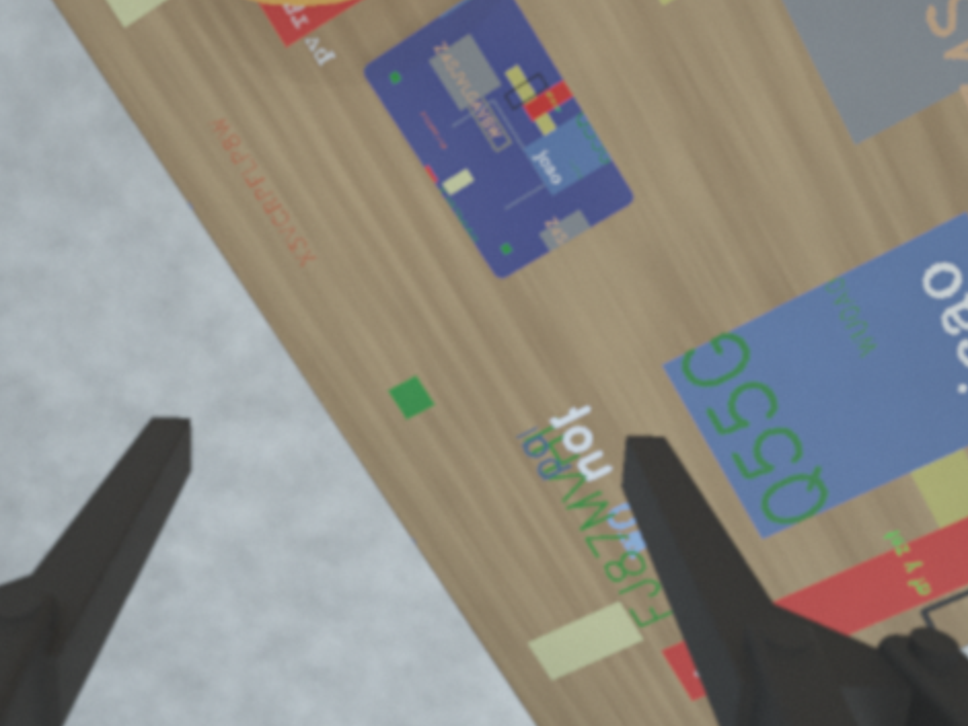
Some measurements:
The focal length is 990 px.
Input: Which one's closer to the fingers, the card at column 498, row 130 or pixel column 964, row 434?
Output: The card at column 498, row 130, it's closer.
Input: How far should you strafe to line up with pixel column 584, row 367?
Output: About 6 cm to the right.
Input: Along the line the hand is pointing, how far ahead of the fingertips does pixel column 584, row 367 lie?
Output: 19 cm more.
